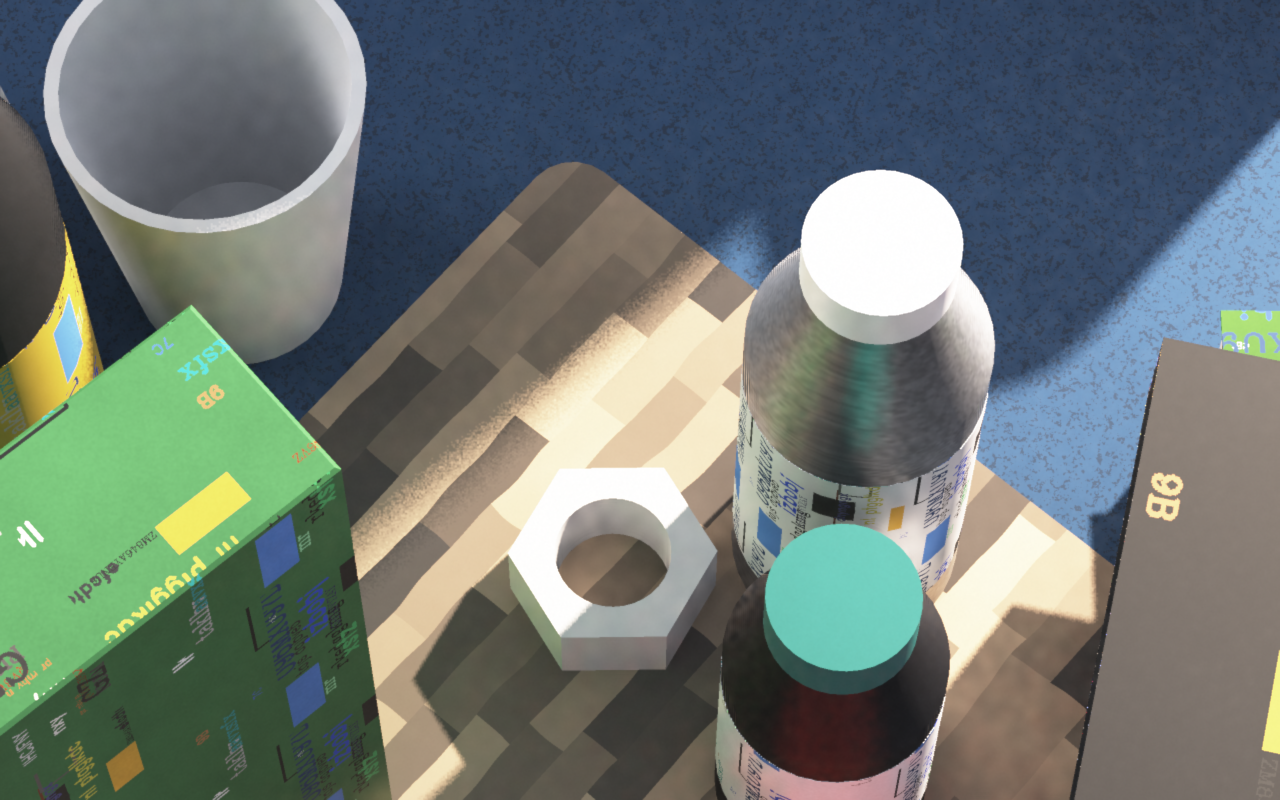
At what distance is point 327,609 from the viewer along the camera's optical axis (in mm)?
790

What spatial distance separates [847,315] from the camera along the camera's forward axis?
79.6 centimetres

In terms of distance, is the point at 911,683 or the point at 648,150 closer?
the point at 911,683

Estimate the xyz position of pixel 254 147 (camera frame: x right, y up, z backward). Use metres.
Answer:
(-0.085, 0.056, -0.951)

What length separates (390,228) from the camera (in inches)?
37.93

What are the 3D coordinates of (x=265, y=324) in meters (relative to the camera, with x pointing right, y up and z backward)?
(-0.081, 0.016, -0.927)

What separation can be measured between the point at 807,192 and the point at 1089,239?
0.064 metres

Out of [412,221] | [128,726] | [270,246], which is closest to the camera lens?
[128,726]

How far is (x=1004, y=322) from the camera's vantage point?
0.955 metres

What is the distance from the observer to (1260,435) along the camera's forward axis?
2.868ft

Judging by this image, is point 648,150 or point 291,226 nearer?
point 291,226

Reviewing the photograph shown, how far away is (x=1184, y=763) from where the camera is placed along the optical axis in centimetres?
84.6

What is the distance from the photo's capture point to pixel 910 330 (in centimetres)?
80.1

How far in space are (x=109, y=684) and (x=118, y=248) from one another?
0.179m

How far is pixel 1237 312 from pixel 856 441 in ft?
0.419

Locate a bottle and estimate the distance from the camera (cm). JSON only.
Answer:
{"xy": [863, 380], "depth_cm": 81.5}

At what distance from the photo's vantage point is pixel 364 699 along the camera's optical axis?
84.4 centimetres

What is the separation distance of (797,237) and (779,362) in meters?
0.140
